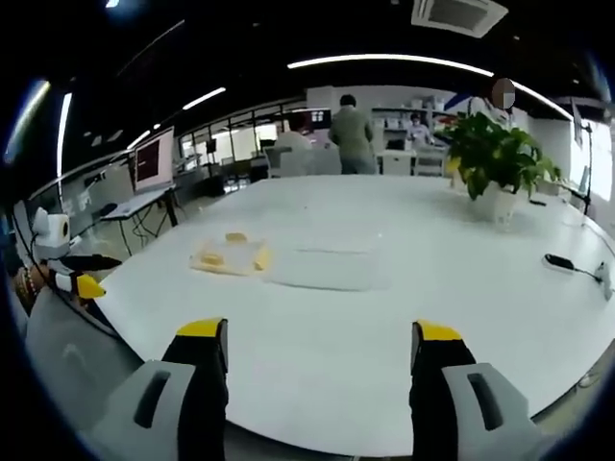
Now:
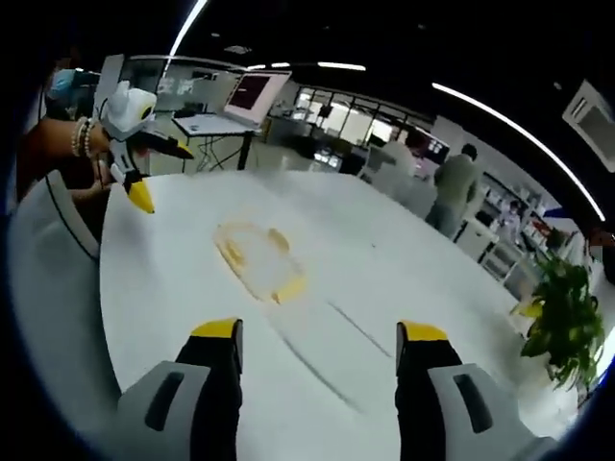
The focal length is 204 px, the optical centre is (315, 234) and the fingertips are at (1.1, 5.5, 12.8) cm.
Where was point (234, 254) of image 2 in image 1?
[213, 260]
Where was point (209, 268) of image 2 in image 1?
[200, 281]
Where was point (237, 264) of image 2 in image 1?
[218, 265]
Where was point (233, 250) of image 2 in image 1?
[211, 257]
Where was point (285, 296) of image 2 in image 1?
[263, 261]
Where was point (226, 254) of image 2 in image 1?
[206, 267]
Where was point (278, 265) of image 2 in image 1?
[245, 251]
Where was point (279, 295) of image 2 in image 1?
[259, 263]
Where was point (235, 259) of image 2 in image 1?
[215, 263]
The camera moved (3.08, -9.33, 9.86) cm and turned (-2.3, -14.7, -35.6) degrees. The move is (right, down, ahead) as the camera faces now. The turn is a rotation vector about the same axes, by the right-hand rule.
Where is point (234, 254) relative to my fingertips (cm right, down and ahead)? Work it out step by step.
In image 1: (213, 260)
Lens distortion: too large to triangulate
Estimated depth ≈ 29.7 cm
Right of the camera ≈ -12.4 cm
Down from the camera ≈ 3.2 cm
From the fingertips = (right, down, depth) - fingertips = (-12.4, 3.2, 29.7) - (1.1, 5.5, 12.8) = (-13.5, -2.3, 16.9) cm
Between the fingers? no
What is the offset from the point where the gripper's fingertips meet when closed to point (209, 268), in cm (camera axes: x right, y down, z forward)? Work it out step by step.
In image 1: (200, 281)
Lens distortion: too large to triangulate
Estimated depth ≈ 28.5 cm
Right of the camera ≈ -16.7 cm
Down from the camera ≈ 5.3 cm
From the fingertips = (right, down, depth) - fingertips = (-16.7, 5.3, 28.5) - (1.1, 5.5, 12.8) = (-17.8, -0.2, 15.7) cm
Between the fingers? no
